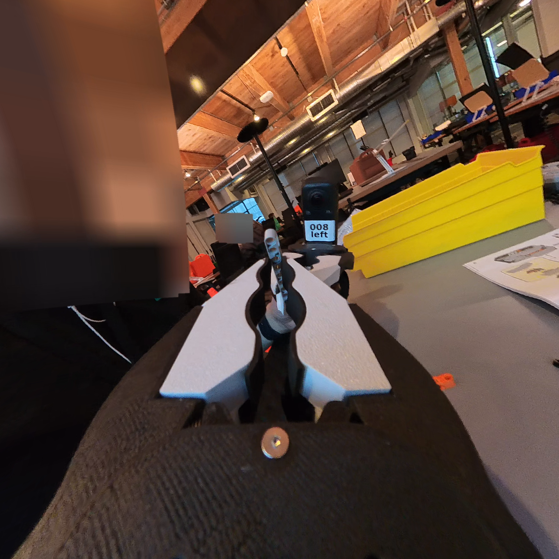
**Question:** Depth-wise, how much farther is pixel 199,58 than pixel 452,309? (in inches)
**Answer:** 96.0in

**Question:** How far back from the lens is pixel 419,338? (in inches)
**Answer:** 10.0in

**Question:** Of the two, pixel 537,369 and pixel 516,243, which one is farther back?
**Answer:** pixel 516,243

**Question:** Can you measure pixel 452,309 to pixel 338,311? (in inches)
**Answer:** 9.9in

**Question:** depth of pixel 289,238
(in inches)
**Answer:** 179.4in

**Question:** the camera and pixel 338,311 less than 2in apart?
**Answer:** no

